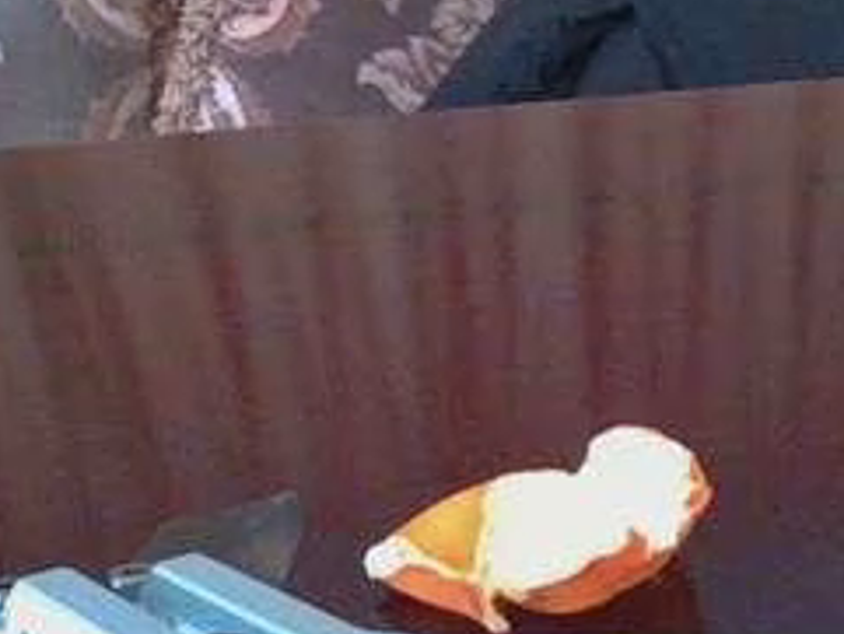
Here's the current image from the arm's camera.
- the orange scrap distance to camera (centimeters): 22.3
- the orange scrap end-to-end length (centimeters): 5.4
